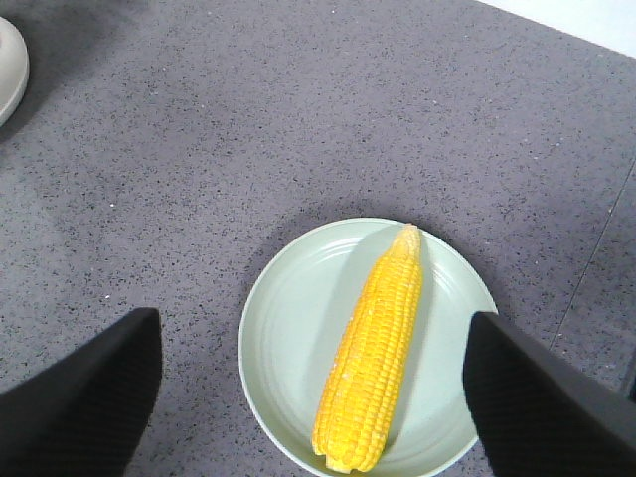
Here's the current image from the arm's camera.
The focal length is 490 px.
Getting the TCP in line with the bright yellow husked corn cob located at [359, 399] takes 1.1 in to the right and 6.2 in down.
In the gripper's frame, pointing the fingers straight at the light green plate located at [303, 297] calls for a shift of 0.4 in to the left and 5.2 in down.
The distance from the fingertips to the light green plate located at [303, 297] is 11.2 in.
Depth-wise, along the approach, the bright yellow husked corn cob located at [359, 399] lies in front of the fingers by 6.4 in.
